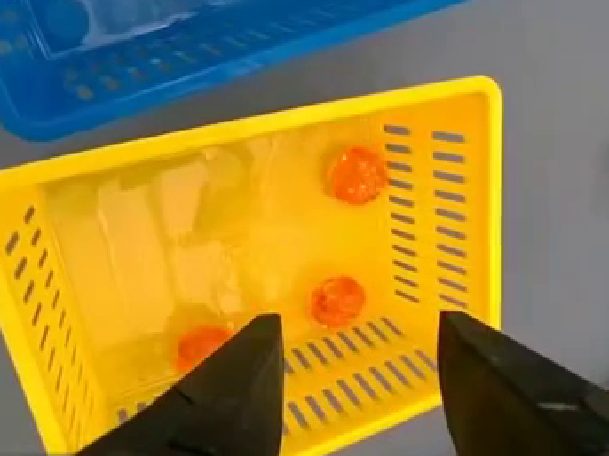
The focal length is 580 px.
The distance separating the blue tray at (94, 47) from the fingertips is 5.0in.
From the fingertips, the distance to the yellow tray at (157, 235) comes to 4.4in.
